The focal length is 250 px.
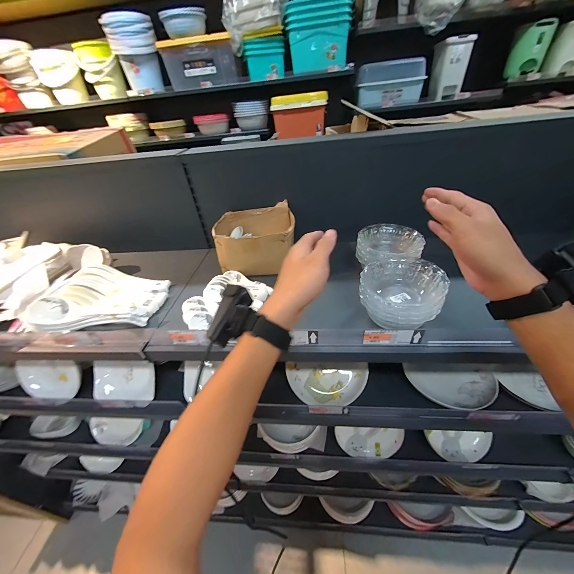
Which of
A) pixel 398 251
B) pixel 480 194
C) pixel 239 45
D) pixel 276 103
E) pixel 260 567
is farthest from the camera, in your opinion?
pixel 276 103

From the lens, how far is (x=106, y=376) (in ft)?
2.198

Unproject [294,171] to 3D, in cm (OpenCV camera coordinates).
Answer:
(2.4, -34.8, 75.8)

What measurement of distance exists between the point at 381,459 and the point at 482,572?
0.894 m

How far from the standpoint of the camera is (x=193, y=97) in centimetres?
223.8

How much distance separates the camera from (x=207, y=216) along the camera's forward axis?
0.725 metres

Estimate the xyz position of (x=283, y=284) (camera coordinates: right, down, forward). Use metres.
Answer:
(-0.004, -0.003, 0.308)

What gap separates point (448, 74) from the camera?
205.6 cm

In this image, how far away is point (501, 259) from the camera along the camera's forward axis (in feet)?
0.885

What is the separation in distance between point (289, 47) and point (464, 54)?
1349 millimetres

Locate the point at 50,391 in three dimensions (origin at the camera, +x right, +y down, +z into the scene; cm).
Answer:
(-64.5, 28.7, 68.6)

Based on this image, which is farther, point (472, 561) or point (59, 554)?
point (59, 554)

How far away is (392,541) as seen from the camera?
1130mm

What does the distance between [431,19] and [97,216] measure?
8.126ft

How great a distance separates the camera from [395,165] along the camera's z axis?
2.096 feet

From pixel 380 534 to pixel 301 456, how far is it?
801mm

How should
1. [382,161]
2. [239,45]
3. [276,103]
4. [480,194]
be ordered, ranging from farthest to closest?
1. [276,103]
2. [239,45]
3. [480,194]
4. [382,161]

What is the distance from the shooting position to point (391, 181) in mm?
667

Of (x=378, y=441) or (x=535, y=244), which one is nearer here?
(x=378, y=441)

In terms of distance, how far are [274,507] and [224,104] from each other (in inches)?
115.11

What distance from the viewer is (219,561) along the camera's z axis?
1133mm

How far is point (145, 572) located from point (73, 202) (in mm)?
1096

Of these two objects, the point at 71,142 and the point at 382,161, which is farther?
the point at 71,142
